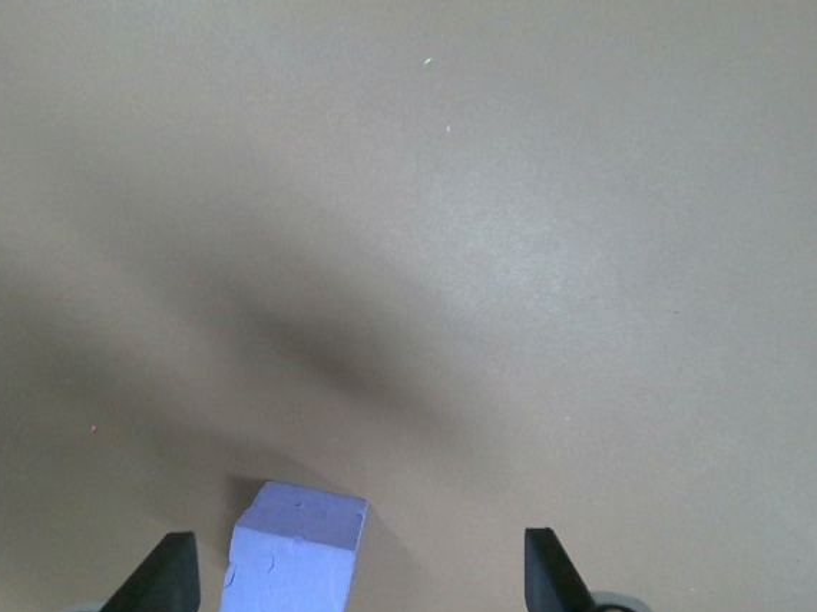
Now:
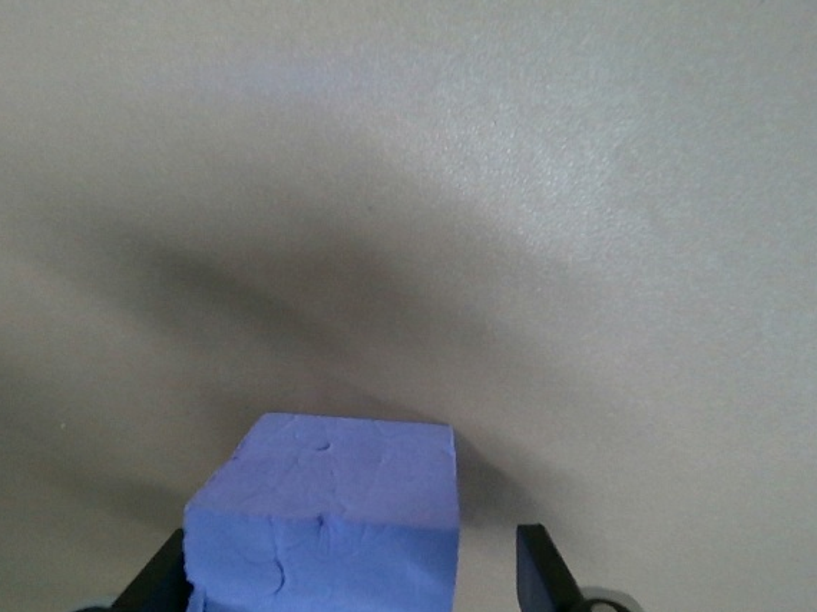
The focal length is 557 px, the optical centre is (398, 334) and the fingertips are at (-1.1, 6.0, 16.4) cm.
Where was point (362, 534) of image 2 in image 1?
[312, 548]
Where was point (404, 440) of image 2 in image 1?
[340, 506]
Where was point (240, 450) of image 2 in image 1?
[257, 500]
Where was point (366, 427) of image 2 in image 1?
[321, 496]
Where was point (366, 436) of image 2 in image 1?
[320, 501]
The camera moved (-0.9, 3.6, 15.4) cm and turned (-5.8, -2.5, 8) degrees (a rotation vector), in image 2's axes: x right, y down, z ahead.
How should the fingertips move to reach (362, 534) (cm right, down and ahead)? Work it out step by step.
In image 1: (312, 548)
Lens distortion: small
Without the rotation = (312, 548) rotated by (5.8, 2.5, -8) degrees = (365, 493)
Parallax in y = 493 - 534 = -41 px
Pixels from centre = 493 - 334 = 159 px
Depth = (focal length * move down - pixels from centre * move ahead) / parallax = (557 * 3.6 - 159 * 15.4) / (-41) = (2005.2 - 2448.6) / (-41) = -443.4 / (-41) = 10.8 cm
Right of the camera = (x - centre x) * depth / focal length = (362 - 398) * 10.8 / 557 = -0.7 cm
Down from the camera = (y - centre y) * depth / focal length = (534 - 334) * 10.8 / 557 = 3.9 cm
From the fingertips = (right, down, depth) - fingertips = (-0.7, 3.9, 10.8) - (-1.1, 6.0, 16.4) = (0.4, -2.1, -5.6) cm
Between the fingers? no
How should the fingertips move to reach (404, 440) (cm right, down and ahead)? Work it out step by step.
In image 1: (340, 506)
Lens distortion: small, but the shift is too small to rely on once the turn is undone
Depth by eye ≈ 15.8 cm
Right of the camera = (x - centre x) * depth / focal length = (404 - 398) * 15.8 / 557 = 0.2 cm
Down from the camera = (y - centre y) * depth / focal length = (440 - 334) * 15.8 / 557 = 3.0 cm
From the fingertips = (right, down, depth) - fingertips = (0.2, 3.0, 15.8) - (-1.1, 6.0, 16.4) = (1.3, -3.0, -0.6) cm
Between the fingers? no
